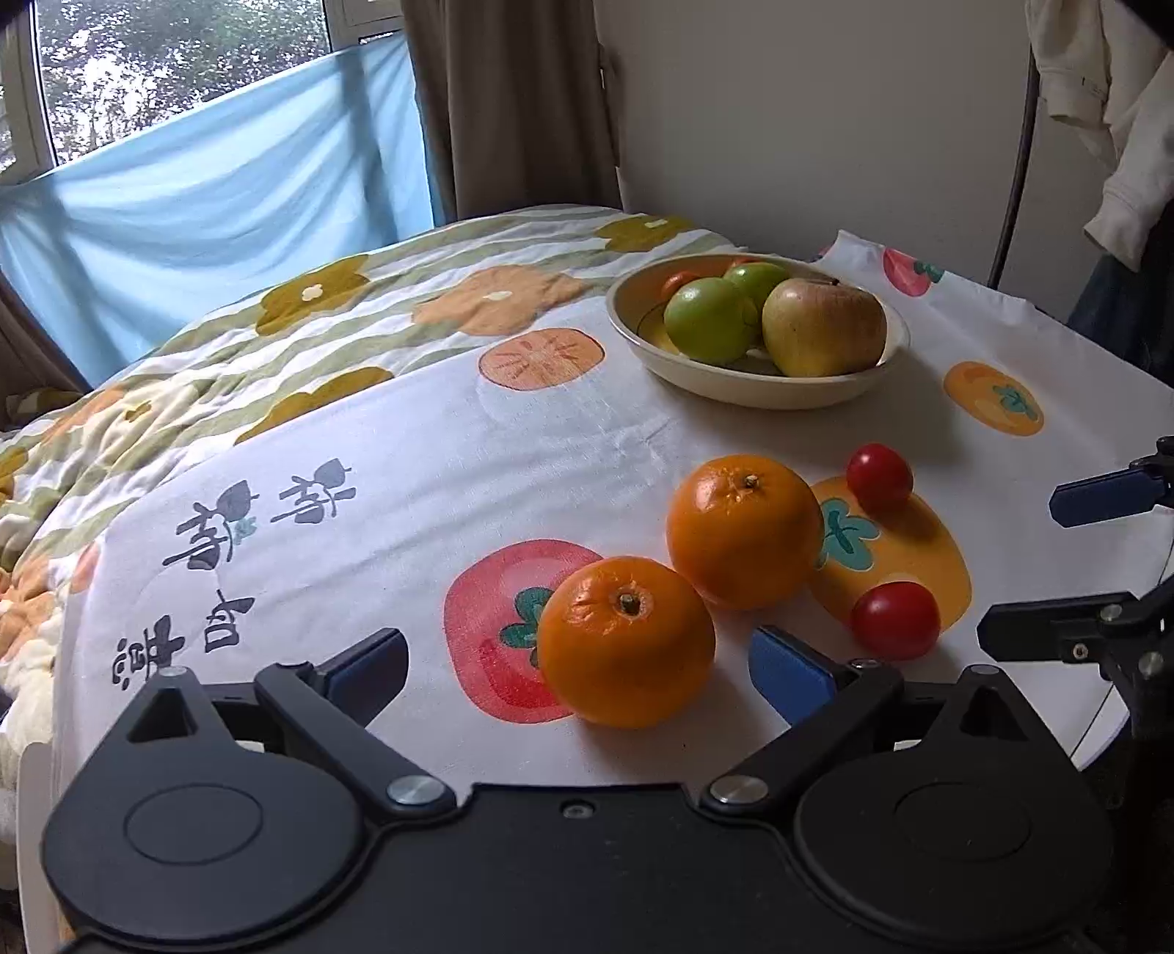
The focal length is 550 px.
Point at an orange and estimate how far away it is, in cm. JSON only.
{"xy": [625, 634], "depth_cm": 15.9}
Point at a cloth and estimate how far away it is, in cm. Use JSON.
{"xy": [507, 74], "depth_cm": 111.0}
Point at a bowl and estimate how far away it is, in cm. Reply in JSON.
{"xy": [752, 382], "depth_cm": 26.3}
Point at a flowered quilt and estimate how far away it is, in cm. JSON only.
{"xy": [356, 323], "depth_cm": 88.1}
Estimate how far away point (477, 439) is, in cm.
30.4
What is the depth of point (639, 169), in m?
1.316
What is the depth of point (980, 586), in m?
0.199
